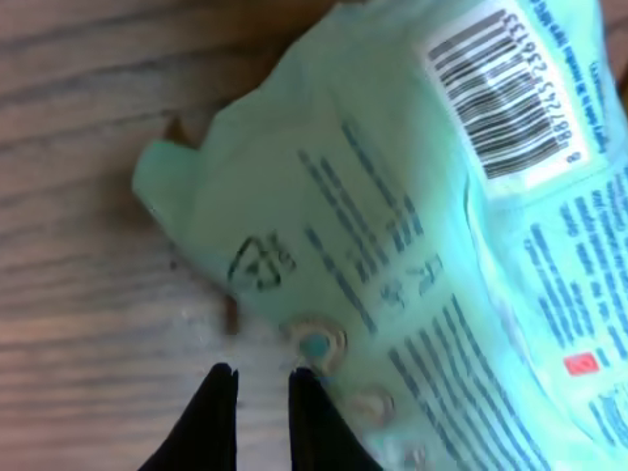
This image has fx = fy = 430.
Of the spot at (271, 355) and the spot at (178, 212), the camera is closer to the spot at (178, 212).
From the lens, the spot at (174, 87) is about 80 mm away.
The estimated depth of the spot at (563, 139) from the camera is 88 mm.
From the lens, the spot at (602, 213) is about 95 mm away.
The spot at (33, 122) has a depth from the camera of 78 mm.
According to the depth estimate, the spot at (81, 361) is 104 mm from the camera.
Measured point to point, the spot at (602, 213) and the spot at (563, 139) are 20 mm apart.
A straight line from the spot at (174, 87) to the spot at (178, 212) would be 25 mm long.
